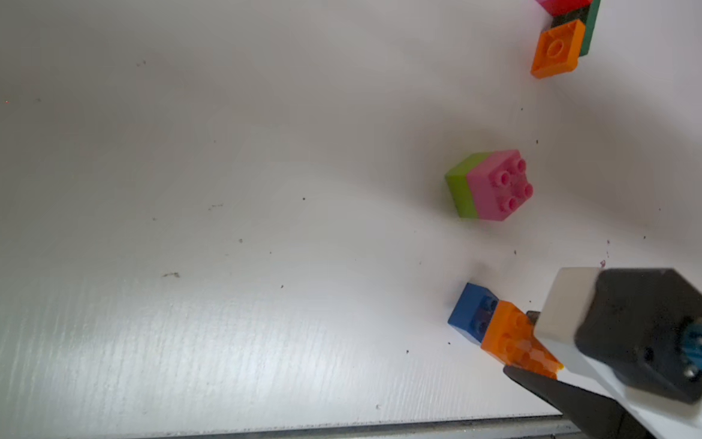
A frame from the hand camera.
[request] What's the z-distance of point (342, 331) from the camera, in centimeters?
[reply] Point (342, 331) sits about 23.5 centimeters away.
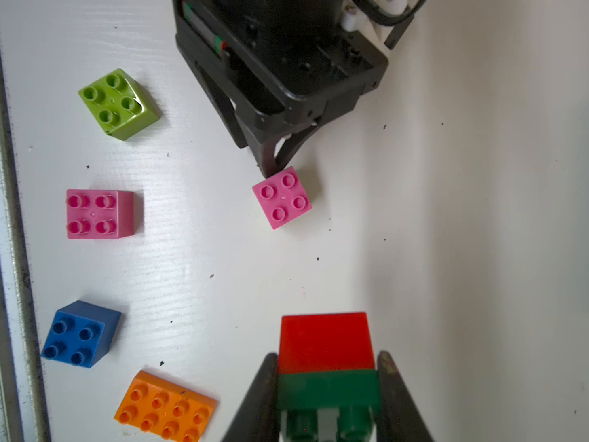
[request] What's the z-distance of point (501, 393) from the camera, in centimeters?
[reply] Point (501, 393) sits about 26.7 centimeters away.
